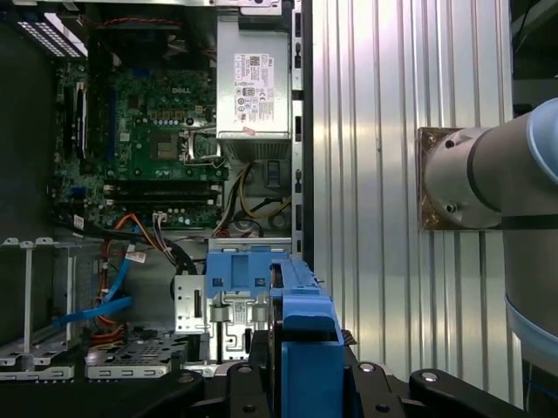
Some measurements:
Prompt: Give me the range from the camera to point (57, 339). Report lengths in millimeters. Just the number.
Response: 399

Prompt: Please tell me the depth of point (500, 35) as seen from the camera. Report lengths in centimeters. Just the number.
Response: 55.1

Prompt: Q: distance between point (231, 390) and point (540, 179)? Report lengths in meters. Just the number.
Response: 0.371

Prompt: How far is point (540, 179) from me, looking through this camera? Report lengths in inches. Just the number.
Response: 13.2

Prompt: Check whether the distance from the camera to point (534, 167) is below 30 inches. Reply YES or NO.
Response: YES

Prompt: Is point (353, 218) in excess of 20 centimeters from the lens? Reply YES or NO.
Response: YES

